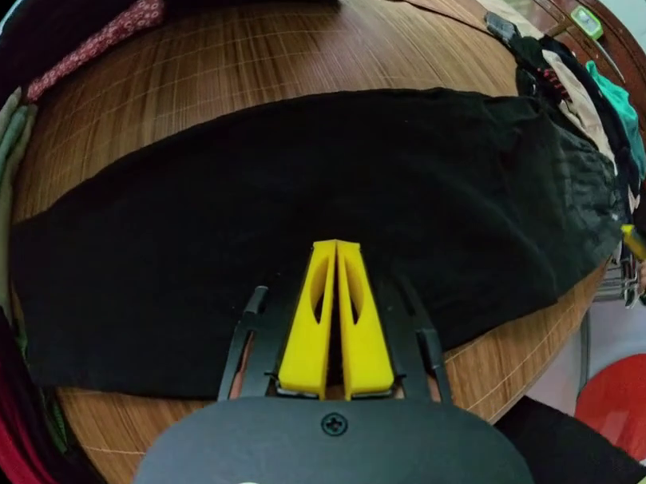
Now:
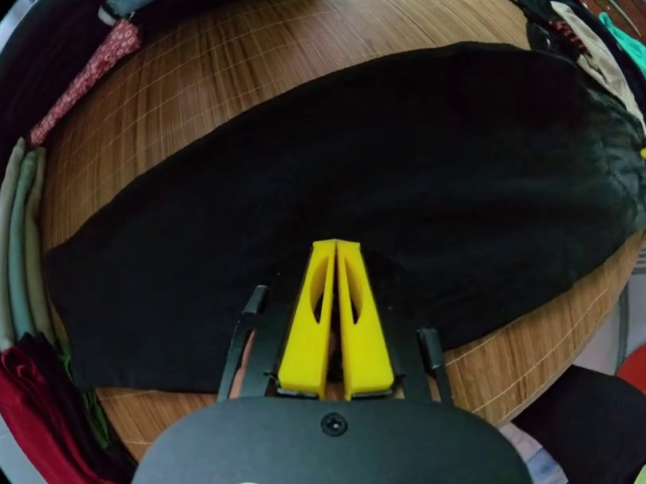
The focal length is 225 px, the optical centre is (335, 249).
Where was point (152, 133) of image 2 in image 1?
[163, 107]
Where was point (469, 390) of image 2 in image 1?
[464, 388]
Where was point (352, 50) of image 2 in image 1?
[370, 70]
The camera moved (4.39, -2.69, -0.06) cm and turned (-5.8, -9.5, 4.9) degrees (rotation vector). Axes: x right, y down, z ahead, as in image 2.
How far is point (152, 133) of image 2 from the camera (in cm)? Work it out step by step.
In image 1: (163, 107)
Lens distortion: too large to triangulate
Depth by eye ≈ 20.7 cm
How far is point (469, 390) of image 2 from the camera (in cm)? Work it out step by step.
In image 1: (464, 388)
Lens distortion: too large to triangulate
Depth by eye ≈ 18.0 cm
